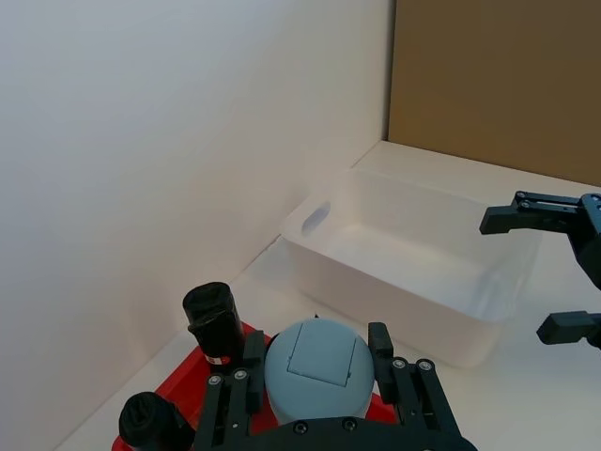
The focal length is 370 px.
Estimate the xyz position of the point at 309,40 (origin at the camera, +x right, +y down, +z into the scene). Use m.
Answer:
(0.011, -0.281, 0.579)

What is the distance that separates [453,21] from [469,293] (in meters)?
0.515

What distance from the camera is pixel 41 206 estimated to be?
1.101 ft

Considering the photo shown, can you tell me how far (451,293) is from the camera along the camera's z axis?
1.780 feet

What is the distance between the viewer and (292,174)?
0.654 meters

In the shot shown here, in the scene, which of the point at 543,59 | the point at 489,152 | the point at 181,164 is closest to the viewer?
the point at 181,164

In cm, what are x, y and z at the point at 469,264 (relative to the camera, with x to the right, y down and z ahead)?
(26.0, 6.9, 57.4)

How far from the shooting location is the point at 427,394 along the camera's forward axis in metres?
0.146

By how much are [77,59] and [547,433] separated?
23.64 inches

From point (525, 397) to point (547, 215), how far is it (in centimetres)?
30.0

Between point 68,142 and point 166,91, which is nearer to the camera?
point 68,142

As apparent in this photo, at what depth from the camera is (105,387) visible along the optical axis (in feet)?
1.492

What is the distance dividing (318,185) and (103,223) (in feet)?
1.415

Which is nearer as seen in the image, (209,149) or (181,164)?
(181,164)

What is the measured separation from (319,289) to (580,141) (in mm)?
577

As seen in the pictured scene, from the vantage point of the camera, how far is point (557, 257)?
584 mm

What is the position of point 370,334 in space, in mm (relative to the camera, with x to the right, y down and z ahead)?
(32, 54, 174)

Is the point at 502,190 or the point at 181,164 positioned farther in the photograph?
the point at 502,190

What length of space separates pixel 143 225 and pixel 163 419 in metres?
0.223

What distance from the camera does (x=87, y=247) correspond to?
38.3 centimetres

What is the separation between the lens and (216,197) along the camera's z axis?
0.517m

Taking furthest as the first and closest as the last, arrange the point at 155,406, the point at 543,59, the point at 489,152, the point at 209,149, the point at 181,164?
the point at 489,152 → the point at 543,59 → the point at 209,149 → the point at 181,164 → the point at 155,406

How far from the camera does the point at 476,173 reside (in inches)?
30.46
